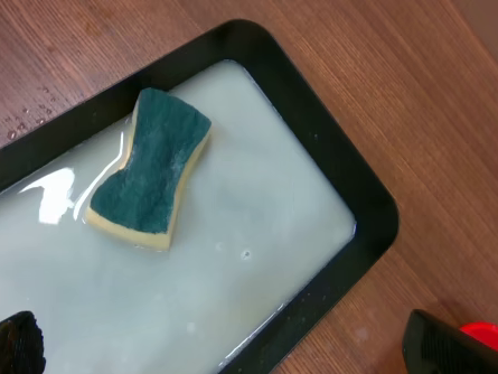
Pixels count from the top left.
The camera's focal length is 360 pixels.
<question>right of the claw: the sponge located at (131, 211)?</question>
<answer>No.</answer>
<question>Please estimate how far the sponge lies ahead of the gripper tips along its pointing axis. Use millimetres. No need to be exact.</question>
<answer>116</answer>
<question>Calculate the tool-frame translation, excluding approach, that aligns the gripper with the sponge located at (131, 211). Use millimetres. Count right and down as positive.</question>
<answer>[-52, 25]</answer>
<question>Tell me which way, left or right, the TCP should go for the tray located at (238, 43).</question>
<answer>right</answer>
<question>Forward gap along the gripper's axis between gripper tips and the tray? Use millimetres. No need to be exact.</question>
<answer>222</answer>
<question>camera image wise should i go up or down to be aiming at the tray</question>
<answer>up</answer>
